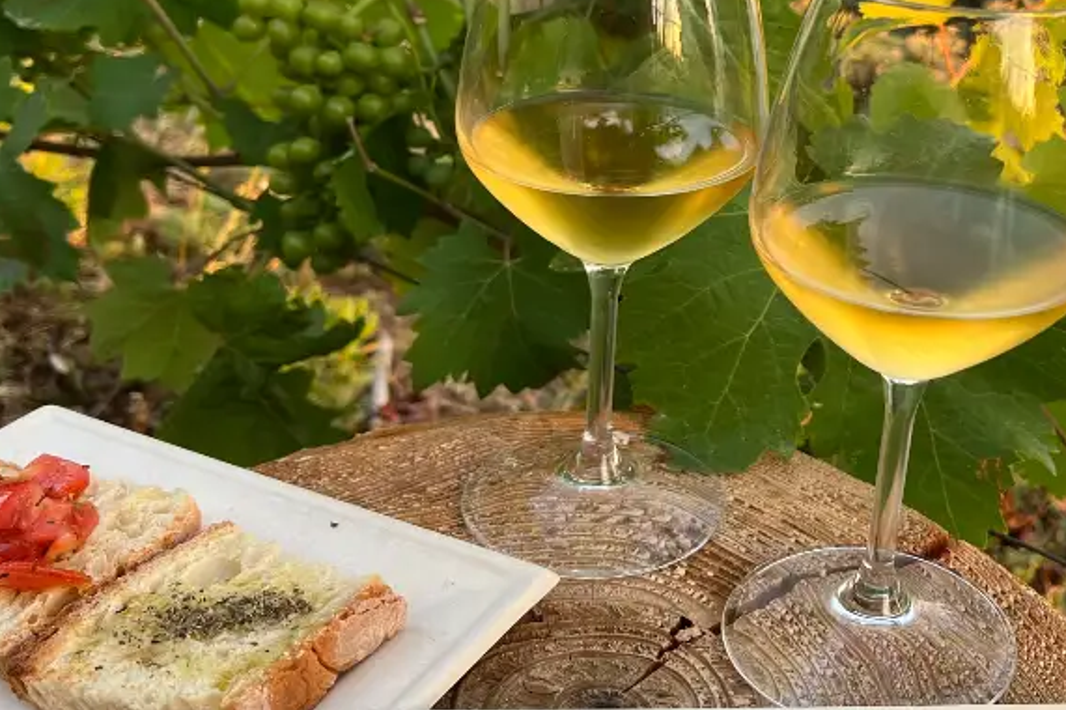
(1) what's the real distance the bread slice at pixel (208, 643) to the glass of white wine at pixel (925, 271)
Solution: 247 millimeters
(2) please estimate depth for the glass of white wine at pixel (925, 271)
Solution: 584 millimeters
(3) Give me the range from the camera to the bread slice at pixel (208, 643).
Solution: 621 millimeters
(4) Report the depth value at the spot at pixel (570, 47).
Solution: 669 millimeters
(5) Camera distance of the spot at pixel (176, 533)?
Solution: 671 millimeters
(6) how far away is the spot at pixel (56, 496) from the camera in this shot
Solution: 677 millimeters
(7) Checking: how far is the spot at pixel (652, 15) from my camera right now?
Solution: 660 millimeters
